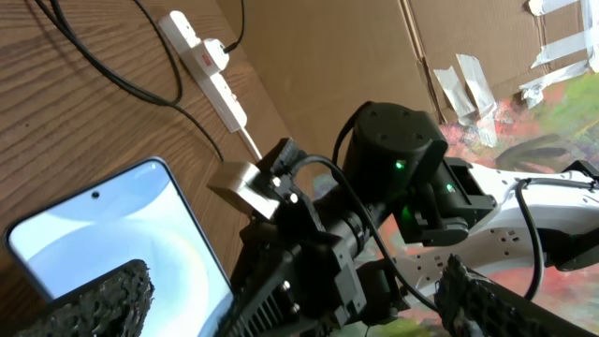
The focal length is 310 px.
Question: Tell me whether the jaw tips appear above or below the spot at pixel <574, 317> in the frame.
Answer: The jaw tips appear above the spot at pixel <574, 317> in the frame.

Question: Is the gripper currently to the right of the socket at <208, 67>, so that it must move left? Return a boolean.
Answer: true

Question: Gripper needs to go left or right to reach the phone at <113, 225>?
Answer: The phone at <113, 225>? left.

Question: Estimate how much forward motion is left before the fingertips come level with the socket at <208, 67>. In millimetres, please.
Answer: About 409 millimetres.

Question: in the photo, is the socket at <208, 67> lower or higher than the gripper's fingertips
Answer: In the photo, the socket at <208, 67> appears higher than the gripper's fingertips.

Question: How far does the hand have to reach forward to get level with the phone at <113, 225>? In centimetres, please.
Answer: Approximately 4.6 centimetres.

